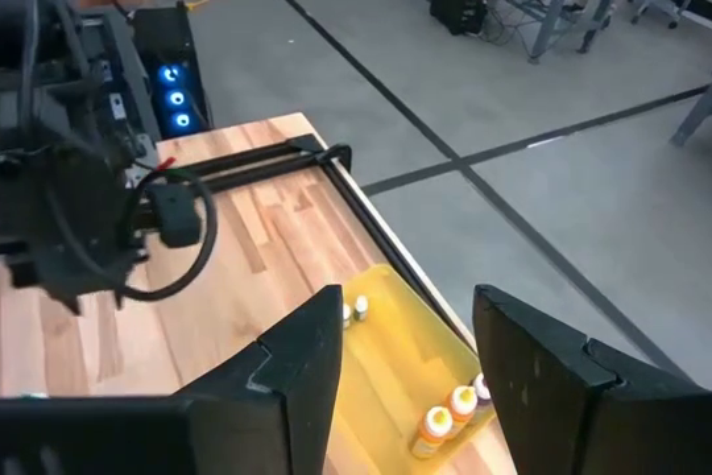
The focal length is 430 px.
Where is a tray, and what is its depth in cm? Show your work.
Pixel: (409, 360)
Edges: (338, 431), (446, 324)
Size in pixels = sqrt((446 - 338)^2 + (431 - 324)^2) = 152 px
Physical size ≈ 20.4 cm
Depth = focal length * physical size / size in pixels = 430 * 20.4 / 152 = 57.7 cm
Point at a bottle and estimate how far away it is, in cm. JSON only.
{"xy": [462, 401], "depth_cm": 46.9}
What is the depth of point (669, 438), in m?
0.050
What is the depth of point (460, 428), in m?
0.489
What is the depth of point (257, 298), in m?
0.643
